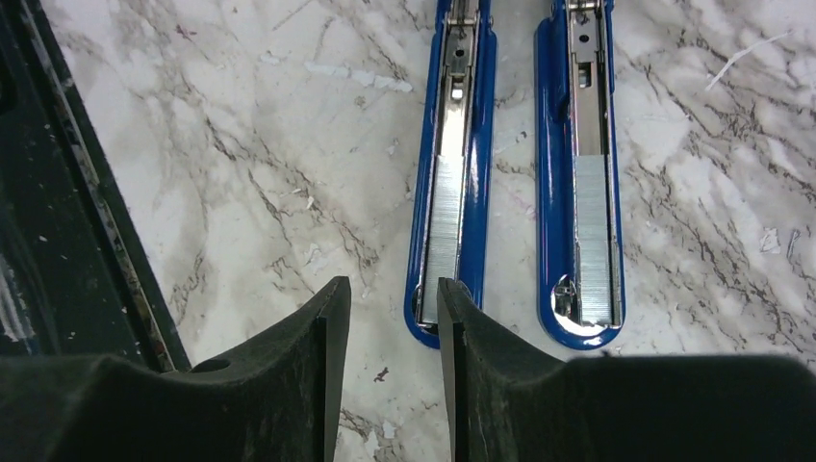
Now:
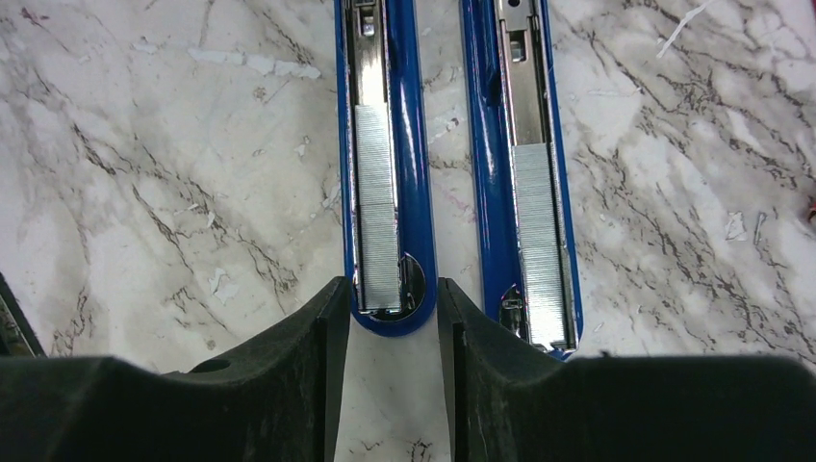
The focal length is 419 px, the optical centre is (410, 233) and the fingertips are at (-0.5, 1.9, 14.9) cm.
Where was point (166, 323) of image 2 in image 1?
[265, 286]
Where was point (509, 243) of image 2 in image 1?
[565, 239]
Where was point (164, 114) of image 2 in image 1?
[279, 113]
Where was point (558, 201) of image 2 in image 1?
[611, 203]
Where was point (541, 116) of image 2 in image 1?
[600, 133]
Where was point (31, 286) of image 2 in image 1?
[159, 246]
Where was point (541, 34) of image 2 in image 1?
[605, 65]
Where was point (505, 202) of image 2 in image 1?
[564, 204]
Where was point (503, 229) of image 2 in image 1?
[560, 227]
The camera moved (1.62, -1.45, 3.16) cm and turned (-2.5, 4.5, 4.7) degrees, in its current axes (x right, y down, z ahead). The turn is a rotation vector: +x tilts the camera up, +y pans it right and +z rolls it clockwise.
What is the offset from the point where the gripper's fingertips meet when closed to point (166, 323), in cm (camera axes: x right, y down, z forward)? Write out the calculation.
Match in image 1: (265, 286)
Lens distortion: small
Corrected for the turn = (265, 286) rotated by (2.5, -4.5, -4.7) degrees = (232, 282)
Parallax in x = 232 - 166 = 66 px
Pixels from centre = 232 - 410 = -178 px
Depth = (focal length * move right - pixels from centre * move ahead) / parallax = (419 * 1.62 - (-178) * 3.16) / 66 = (678.78 - (-562.48)) / 66 = 1241.26 / 66 = 18.8 cm
Right of the camera = (x - centre x) * depth / focal length = (166 - 410) * 18.8 / 419 = -10.9 cm
Down from the camera = (y - centre y) * depth / focal length = (323 - 233) * 18.8 / 419 = 4.0 cm
Offset = (right, down, depth) - fingertips = (-10.9, 4.0, 18.8) - (-0.5, 1.9, 14.9) = (-10.4, 2.1, 3.9) cm
Between the fingers? no
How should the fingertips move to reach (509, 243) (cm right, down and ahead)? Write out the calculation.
Match in image 1: (565, 239)
Lens distortion: small
Corrected for the turn = (565, 239) rotated by (2.5, -4.5, -4.7) degrees = (528, 210)
Parallax in y = 210 - 243 = -33 px
Pixels from centre = 210 - 233 = -23 px
Depth = (focal length * move down - pixels from centre * move ahead) / parallax = (419 * (-1.45) - (-23) * 3.16) / (-33) = (-607.55 - (-72.68)) / (-33) = -534.87 / (-33) = 16.2 cm
Right of the camera = (x - centre x) * depth / focal length = (509 - 410) * 16.2 / 419 = 3.8 cm
Down from the camera = (y - centre y) * depth / focal length = (243 - 233) * 16.2 / 419 = 0.4 cm
Offset = (right, down, depth) - fingertips = (3.8, 0.4, 16.2) - (-0.5, 1.9, 14.9) = (4.3, -1.5, 1.3) cm
Between the fingers? no
